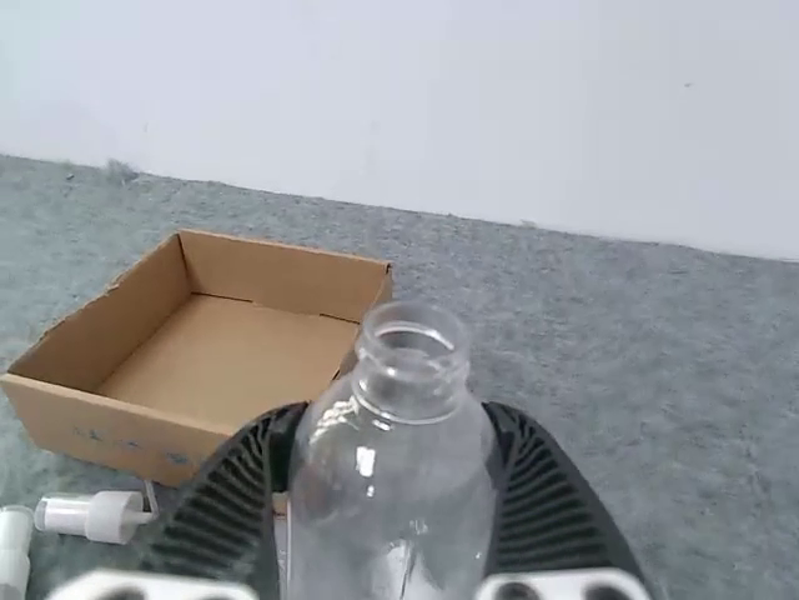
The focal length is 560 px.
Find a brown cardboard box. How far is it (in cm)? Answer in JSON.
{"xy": [222, 330], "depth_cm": 38.6}
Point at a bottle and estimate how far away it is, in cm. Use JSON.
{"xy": [395, 456], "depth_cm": 10.8}
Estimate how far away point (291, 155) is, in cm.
52.7
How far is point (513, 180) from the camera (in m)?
0.49
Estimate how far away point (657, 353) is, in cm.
37.7
